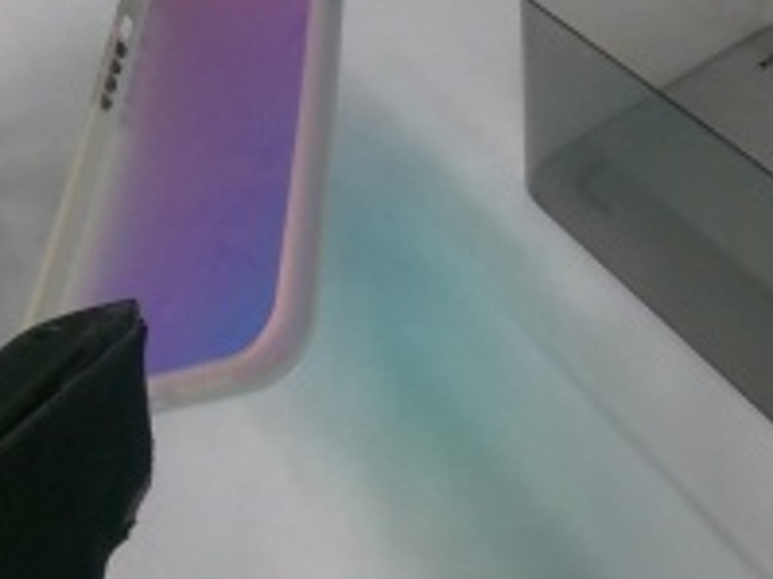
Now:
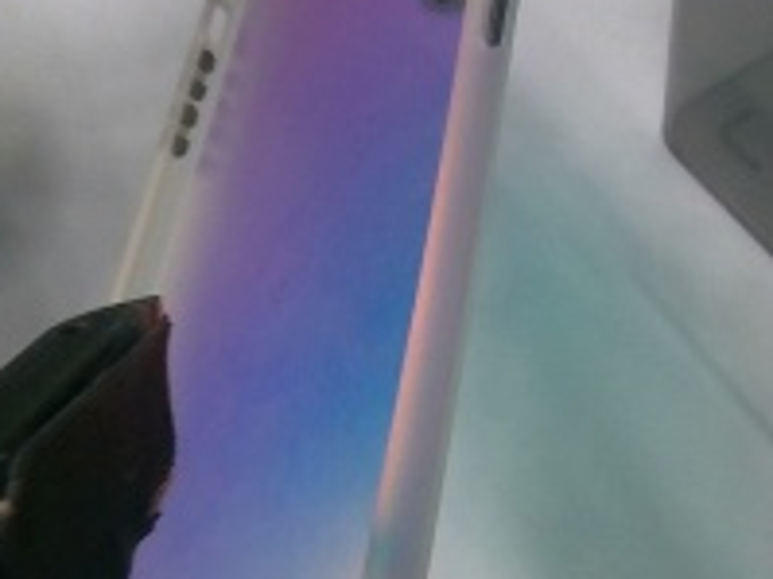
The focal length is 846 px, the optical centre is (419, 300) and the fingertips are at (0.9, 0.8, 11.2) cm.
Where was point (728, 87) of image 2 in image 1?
[582, 144]
